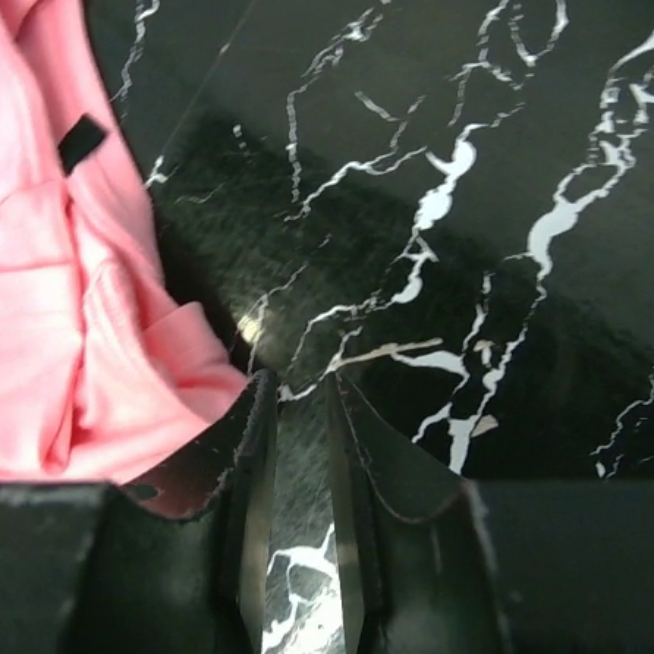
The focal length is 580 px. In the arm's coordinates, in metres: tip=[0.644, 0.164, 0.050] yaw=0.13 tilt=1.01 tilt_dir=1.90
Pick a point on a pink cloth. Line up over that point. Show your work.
Pink cloth: pixel (12, 342)
Where the gripper would land: (332, 380)
Gap right in the image ≈ -0.125 m
Gap up in the image ≈ 0.015 m
Image right, in the arm's axes = (cos(yaw), sin(yaw)) = (cos(0.13), sin(0.13)) = (0.992, 0.130)
Image up, in the arm's axes = (-sin(yaw), cos(yaw)) = (-0.130, 0.992)
Move = gap right × image right + gap up × image up = -0.125 × (0.992, 0.130) + 0.015 × (-0.130, 0.992) = (-0.126, -0.001) m
Goal = tip + move = (0.644, 0.164) + (-0.126, -0.001) = (0.518, 0.163) m
Distance to move = √((-0.126)² + (-0.001)²) = 0.126 m
Lined up to begin with (within 0.02 m)? 0.126 ≥ 0.02, so no
